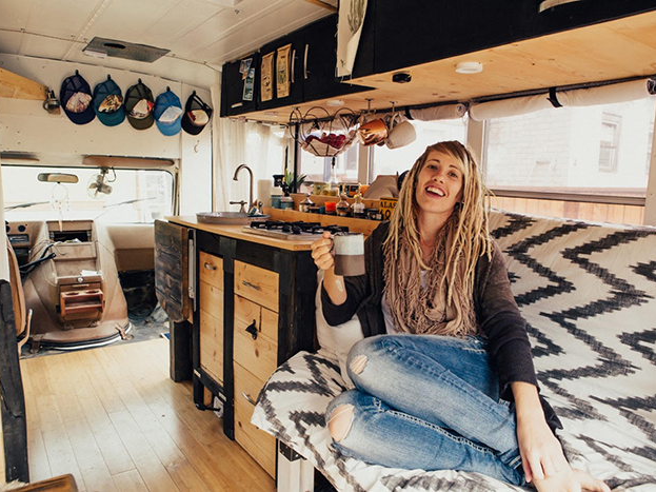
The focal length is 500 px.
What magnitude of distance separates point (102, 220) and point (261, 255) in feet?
10.2

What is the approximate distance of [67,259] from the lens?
163 inches

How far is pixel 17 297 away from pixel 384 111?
7.76ft

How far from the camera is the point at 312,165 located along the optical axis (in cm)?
435

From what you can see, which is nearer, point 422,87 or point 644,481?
point 644,481

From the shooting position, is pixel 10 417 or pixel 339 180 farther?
pixel 339 180

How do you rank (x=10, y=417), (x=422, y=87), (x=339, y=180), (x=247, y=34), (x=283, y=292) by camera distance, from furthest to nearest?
(x=339, y=180), (x=247, y=34), (x=422, y=87), (x=283, y=292), (x=10, y=417)

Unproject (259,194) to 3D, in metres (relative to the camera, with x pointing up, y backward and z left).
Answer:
(0.41, -3.93, 0.54)

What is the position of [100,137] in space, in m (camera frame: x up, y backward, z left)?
(0.98, -4.48, 2.05)

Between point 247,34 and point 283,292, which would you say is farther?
point 247,34

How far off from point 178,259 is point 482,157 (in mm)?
1901

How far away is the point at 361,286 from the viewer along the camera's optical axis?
1.94 meters

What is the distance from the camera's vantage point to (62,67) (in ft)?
13.8

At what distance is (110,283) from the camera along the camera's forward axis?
428cm

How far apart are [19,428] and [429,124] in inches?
108

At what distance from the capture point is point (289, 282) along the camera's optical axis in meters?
2.11

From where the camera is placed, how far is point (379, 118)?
3.06 m

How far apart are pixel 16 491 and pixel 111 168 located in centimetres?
402

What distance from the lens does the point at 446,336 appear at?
1.69 m

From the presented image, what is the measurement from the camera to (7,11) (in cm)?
300

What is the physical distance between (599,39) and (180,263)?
7.71 feet

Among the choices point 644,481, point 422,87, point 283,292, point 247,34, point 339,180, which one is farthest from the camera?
point 339,180

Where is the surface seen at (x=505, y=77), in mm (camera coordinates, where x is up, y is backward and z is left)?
(745, -2193, -787)
